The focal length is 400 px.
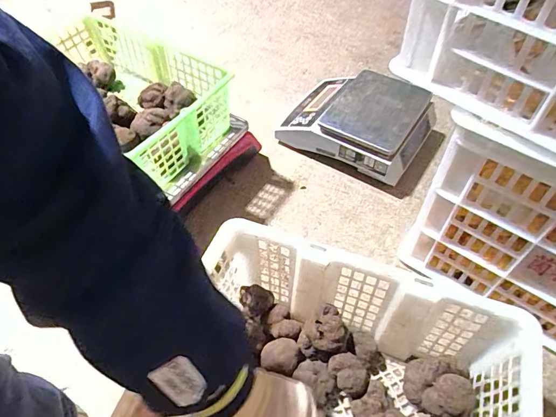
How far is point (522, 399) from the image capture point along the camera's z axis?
0.36 m

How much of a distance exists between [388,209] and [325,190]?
0.371 ft

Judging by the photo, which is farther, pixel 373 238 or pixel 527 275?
pixel 373 238

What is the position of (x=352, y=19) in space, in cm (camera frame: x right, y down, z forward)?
(20.5, -51.8, 109.7)

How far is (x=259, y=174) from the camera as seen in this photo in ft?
2.40

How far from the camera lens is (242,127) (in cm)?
66.8

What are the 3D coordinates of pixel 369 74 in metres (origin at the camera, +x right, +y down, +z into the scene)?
(0.177, -0.258, 0.771)

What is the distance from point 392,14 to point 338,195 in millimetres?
643

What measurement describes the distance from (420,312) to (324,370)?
142 mm

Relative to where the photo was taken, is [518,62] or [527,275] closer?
[518,62]

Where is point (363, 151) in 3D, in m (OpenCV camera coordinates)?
(0.144, -0.095, 0.671)

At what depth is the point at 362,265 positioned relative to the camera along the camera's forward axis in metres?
0.44

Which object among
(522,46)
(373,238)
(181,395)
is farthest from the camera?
(373,238)

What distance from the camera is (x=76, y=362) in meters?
0.54

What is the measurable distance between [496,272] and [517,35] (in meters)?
0.30

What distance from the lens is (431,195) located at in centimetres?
50.2

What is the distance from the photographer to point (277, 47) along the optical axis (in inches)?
39.96

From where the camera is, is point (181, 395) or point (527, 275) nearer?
point (181, 395)

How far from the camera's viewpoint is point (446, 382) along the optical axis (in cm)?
44.3

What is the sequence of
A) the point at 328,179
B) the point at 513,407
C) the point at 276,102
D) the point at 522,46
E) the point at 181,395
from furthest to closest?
the point at 276,102, the point at 328,179, the point at 513,407, the point at 522,46, the point at 181,395

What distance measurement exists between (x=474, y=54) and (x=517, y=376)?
0.32m

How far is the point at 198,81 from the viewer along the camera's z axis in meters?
0.63

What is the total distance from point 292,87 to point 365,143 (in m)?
0.32
